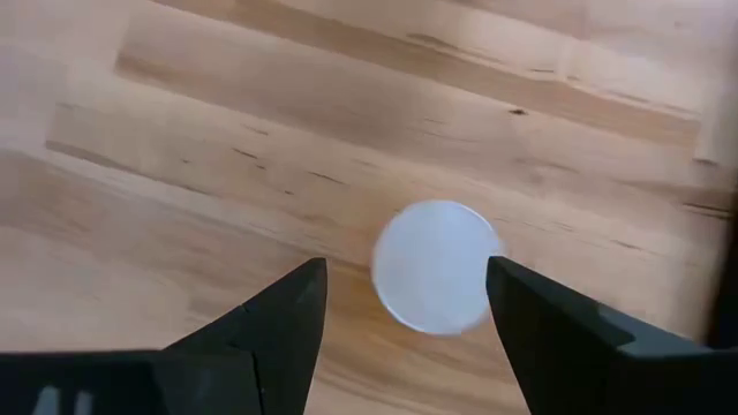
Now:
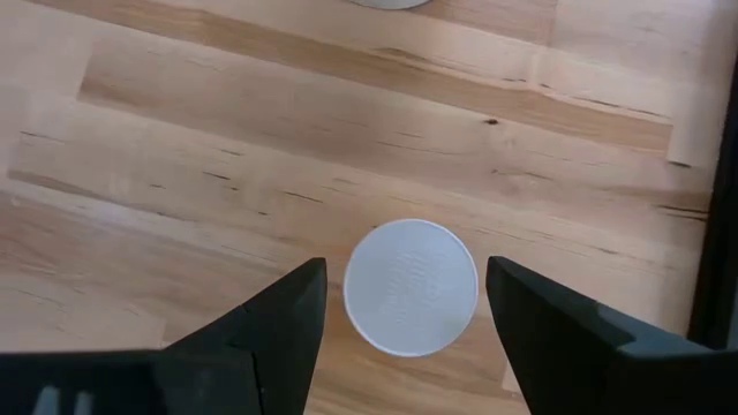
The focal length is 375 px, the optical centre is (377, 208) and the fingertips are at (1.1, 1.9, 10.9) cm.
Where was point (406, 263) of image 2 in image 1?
[435, 245]
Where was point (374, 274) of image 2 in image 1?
[404, 253]
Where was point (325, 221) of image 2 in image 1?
[349, 203]
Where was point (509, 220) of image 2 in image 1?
[530, 210]
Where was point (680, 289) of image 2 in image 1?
[698, 286]
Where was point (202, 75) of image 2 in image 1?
[233, 54]
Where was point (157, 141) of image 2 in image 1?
[187, 117]
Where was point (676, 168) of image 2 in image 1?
[702, 166]
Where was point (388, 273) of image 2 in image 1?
[417, 253]
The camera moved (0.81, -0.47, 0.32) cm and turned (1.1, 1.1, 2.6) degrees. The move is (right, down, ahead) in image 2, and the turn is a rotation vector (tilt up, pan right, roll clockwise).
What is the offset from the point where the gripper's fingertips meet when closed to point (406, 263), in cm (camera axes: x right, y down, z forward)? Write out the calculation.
In image 1: (435, 245)
Lens distortion: small
Without the rotation = (435, 245) rotated by (-1.1, -1.1, -2.6) degrees = (430, 250)
Shift in x = 430 − 406 = 24 px
Pixels from centre = 430 − 377 = 53 px
Depth = (focal length × move right − pixels from centre × move ahead) ÷ shift = (375 × 0.81 − 53 × 0.32) ÷ 24 = (303.75 − 16.96) ÷ 24 = 286.79 ÷ 24 = 11.9 cm
Right of the camera = (x − centre x) × depth ÷ focal length = (406 − 377) × 11.9 ÷ 375 = 0.9 cm
Down from the camera = (y − centre y) × depth ÷ focal length = (263 − 208) × 11.9 ÷ 375 = 1.7 cm
Offset = (right, down, depth) − fingertips = (0.9, 1.7, 11.9) − (1.1, 1.9, 10.9) = (-0.2, -0.2, 1.0) cm
Between the fingers? maybe
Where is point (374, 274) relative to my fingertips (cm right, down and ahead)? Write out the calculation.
In image 1: (404, 253)
Lens distortion: small
Without the rotation = (404, 253) rotated by (-1.1, -1.1, -2.6) degrees = (399, 259)
Shift in x = 399 − 374 = 25 px
Pixels from centre = 399 − 377 = 22 px
Depth = (focal length × move right − pixels from centre × move ahead) ÷ shift = (375 × 0.81 − 22 × 0.32) ÷ 25 = (303.75 − 7.04) ÷ 25 = 296.71 ÷ 25 = 11.9 cm
Right of the camera = (x − centre x) × depth ÷ focal length = (374 − 377) × 11.9 ÷ 375 = -0.1 cm
Down from the camera = (y − centre y) × depth ÷ focal length = (274 − 208) × 11.9 ÷ 375 = 2.1 cm
Offset = (right, down, depth) − fingertips = (-0.1, 2.1, 11.9) − (1.1, 1.9, 10.9) = (-1.2, 0.2, 1.0) cm
Between the fingers? maybe
